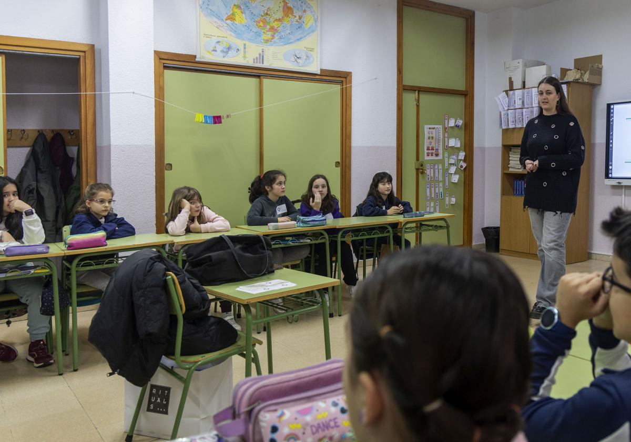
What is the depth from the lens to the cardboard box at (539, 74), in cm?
668.8
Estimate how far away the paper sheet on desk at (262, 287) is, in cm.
267.4
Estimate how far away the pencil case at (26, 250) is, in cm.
315.0
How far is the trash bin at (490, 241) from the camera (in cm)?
739.5
